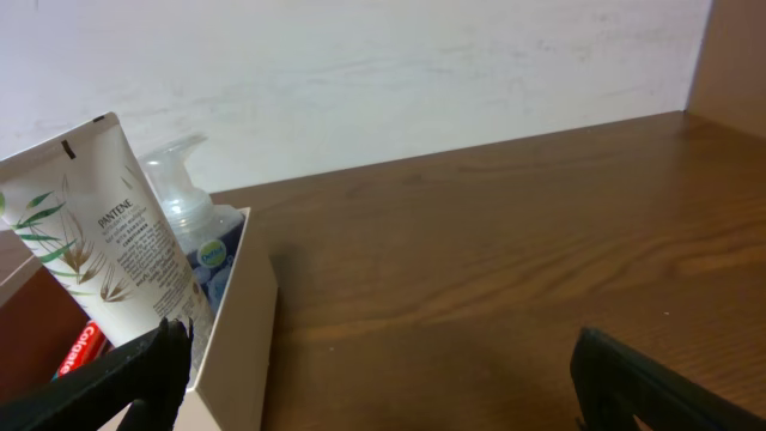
How far sideways must you move the gripper to be aligned with the bottle at column 206, row 223? Answer in a sentence. -> To be in line with the bottle at column 206, row 223, the fingertips should slide 13.5 centimetres left.
What's the left-right and up-down distance between where the gripper is pointing and the white tube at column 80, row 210? Answer in a sentence. -> Depth aside, aligning with the white tube needs a move of 13.3 centimetres left and 0.2 centimetres up.
How far does the hand have to reach forward to get level with the white tube? Answer in a sentence. -> The approach-axis offset between the TCP and the white tube is 8.3 centimetres.
Distance from the jaw tips to the bottle at column 206, row 223 along the approach axis? Answer in a sentence. -> Measured along the approach axis, the fingertips are short of the bottle at column 206, row 223 by 19.7 centimetres.
